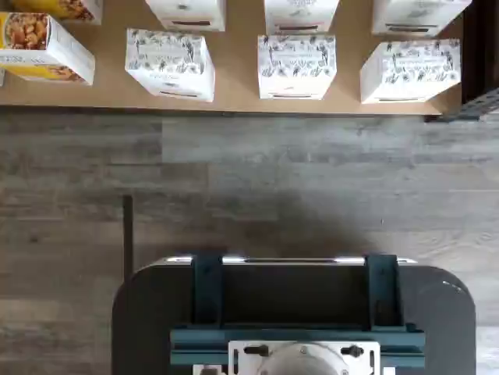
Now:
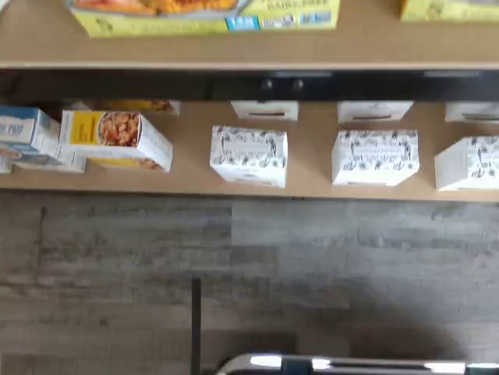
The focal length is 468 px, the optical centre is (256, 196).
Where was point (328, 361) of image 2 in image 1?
[244, 259]
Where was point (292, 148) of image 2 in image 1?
[218, 59]
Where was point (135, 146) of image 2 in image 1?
[44, 49]
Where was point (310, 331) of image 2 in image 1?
[240, 244]
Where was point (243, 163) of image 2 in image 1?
[160, 68]
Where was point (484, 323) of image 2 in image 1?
[403, 231]
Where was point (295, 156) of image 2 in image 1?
[222, 70]
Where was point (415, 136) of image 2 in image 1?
[332, 41]
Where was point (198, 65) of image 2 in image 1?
out of view
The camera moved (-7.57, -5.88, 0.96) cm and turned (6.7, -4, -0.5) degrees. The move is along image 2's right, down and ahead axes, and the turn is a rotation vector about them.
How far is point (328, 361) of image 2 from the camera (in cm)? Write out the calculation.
In image 1: (244, 259)
Lens distortion: small
With the camera's turn undone = (244, 259) rotated by (-6.7, 4, 0.5) degrees = (276, 316)
Disparity in x = 276 - 328 = -52 px
Pixels from centre = 276 - 256 = 20 px
Depth = (focal length * move right - pixels from centre * move ahead) / disparity = (468 * (-7.57) - 20 * 0.96) / (-52) = (-3542.76 - 19.2) / (-52) = -3561.96 / (-52) = 68.5 cm
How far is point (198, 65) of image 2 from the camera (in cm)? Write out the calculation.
In image 1: out of view, so can't triangulate
Estimated depth ~ 29.4 cm
